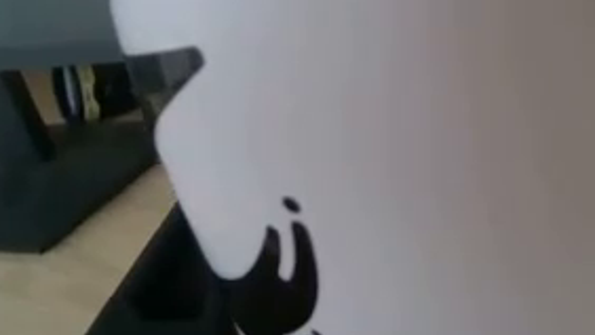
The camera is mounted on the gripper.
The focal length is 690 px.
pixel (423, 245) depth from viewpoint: 0.056 metres.
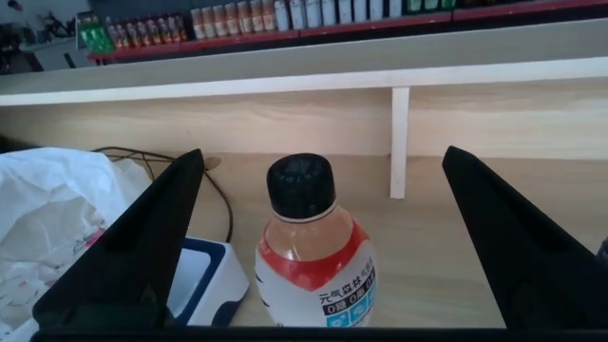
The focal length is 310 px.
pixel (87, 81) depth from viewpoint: 0.460 metres.
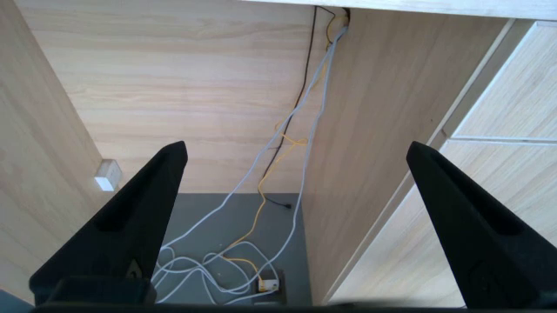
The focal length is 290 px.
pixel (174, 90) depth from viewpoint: 0.805 metres.
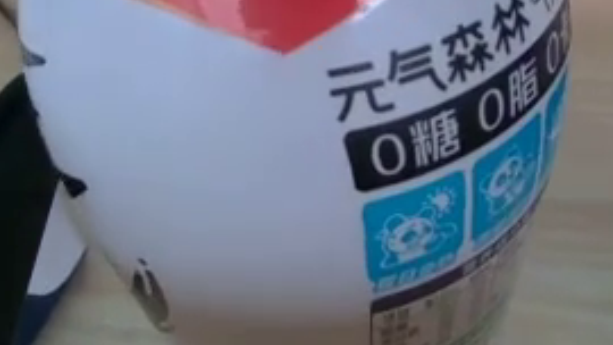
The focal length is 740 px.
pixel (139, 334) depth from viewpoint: 0.238 metres.
